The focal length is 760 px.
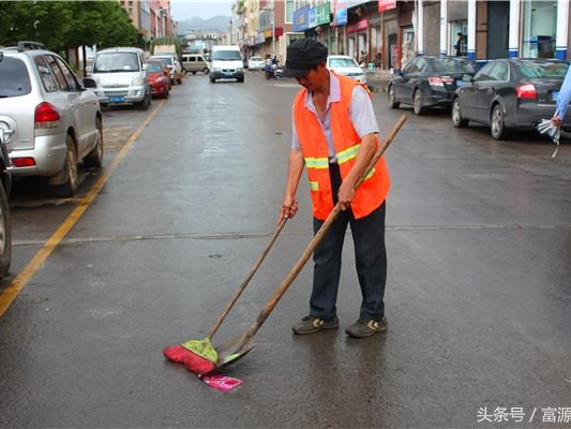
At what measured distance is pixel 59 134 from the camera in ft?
29.4

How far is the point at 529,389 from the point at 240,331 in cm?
179

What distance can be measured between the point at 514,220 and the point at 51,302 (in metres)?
4.75

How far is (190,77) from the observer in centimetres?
6063

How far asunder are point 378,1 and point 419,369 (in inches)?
1703

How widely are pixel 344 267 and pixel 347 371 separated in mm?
2065

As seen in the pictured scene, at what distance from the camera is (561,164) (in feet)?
38.6

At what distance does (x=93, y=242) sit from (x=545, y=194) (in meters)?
5.43

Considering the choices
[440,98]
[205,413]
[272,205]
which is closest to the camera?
[205,413]

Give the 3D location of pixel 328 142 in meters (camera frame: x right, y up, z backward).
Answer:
(0.26, 0.43, -4.55)

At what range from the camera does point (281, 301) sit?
213 inches

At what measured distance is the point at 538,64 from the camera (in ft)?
48.0

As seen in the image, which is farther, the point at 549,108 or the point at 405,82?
the point at 405,82

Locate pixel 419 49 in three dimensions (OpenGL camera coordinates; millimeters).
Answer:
(6732, 8267, -38297)

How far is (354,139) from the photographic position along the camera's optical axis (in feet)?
14.7

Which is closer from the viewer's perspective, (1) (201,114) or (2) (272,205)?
(2) (272,205)

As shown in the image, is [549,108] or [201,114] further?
[201,114]

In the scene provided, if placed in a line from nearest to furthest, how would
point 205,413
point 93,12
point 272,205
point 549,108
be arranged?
point 205,413
point 272,205
point 549,108
point 93,12

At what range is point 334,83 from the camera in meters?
4.43

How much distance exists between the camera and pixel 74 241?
7227mm

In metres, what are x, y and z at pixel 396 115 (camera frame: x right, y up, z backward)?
(3.04, 2.70, -20.76)

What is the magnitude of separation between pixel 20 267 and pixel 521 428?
4.40 metres

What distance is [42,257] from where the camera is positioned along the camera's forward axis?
669 centimetres
